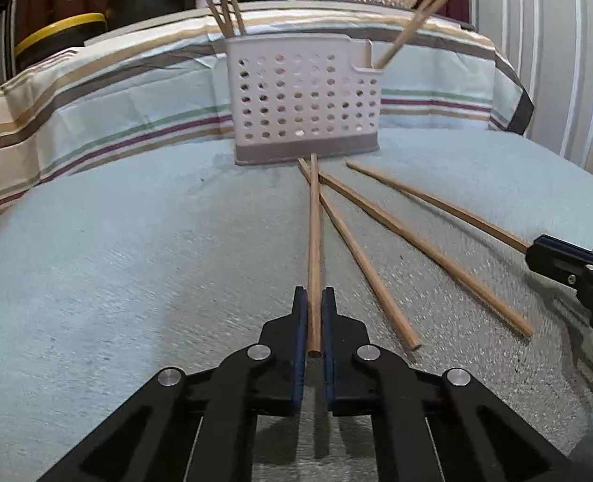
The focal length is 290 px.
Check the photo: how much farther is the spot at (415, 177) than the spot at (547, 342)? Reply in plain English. The spot at (415, 177) is 168mm farther back.
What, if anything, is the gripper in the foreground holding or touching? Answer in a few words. A thin wooden stick
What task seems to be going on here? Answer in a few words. Picking up thin sticks
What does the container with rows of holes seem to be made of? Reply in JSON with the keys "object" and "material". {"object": "container with rows of holes", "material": "plastic"}
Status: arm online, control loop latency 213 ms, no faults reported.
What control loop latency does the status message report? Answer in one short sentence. The reported control loop latency is 213 ms.
